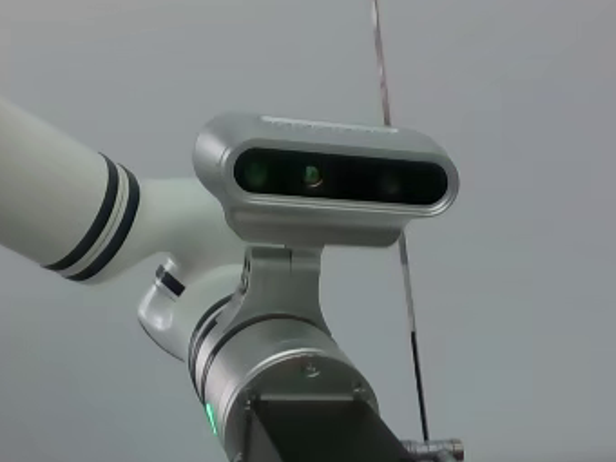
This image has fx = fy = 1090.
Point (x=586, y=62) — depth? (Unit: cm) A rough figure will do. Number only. 80
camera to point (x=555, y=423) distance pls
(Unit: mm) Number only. 804
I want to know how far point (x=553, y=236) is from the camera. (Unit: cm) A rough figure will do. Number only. 80
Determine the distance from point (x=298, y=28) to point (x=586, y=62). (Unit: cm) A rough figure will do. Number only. 21
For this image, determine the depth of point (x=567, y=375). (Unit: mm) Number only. 804
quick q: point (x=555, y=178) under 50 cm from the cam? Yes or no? no
